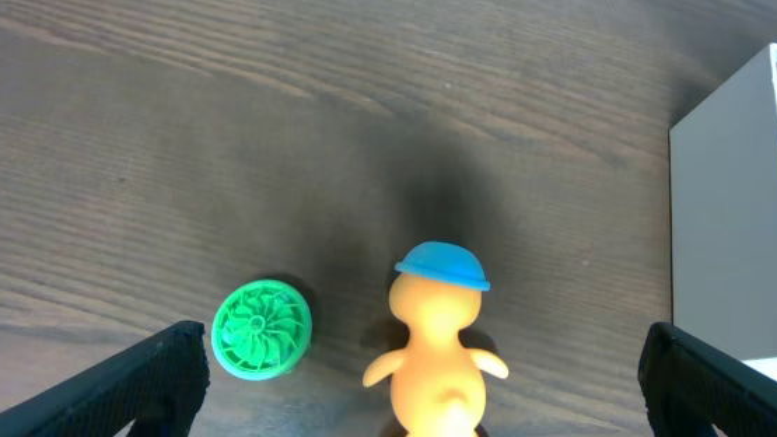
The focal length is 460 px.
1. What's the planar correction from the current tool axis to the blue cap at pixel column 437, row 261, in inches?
right by 0.5, down by 2.9
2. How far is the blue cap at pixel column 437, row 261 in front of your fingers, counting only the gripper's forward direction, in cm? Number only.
13.4
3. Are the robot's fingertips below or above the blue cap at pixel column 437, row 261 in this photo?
below
